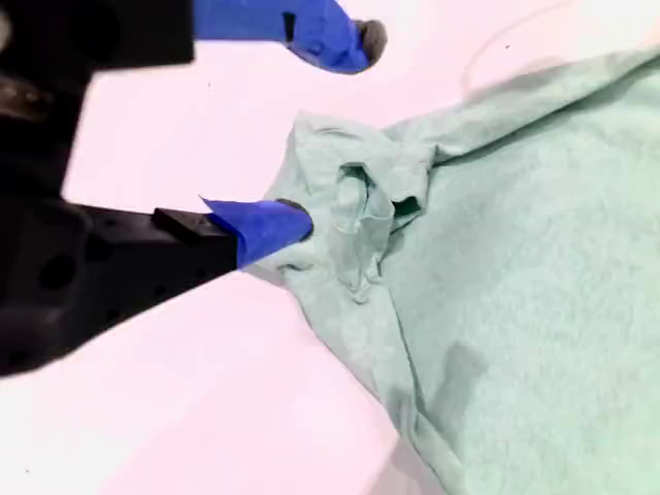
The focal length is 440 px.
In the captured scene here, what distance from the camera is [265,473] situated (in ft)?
0.683

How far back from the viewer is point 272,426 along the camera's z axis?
217 mm

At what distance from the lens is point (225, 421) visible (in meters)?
0.239

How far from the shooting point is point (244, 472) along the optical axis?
21.7cm

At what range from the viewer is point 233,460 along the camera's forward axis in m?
0.225

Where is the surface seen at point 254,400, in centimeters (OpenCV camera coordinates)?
(-5.1, 9.2, 23.2)

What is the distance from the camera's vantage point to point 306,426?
0.205 meters

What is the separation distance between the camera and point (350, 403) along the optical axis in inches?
7.74

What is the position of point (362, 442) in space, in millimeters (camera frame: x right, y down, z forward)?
(4, 93, 185)

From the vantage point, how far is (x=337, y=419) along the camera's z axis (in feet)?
0.645

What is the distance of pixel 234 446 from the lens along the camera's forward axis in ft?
0.747
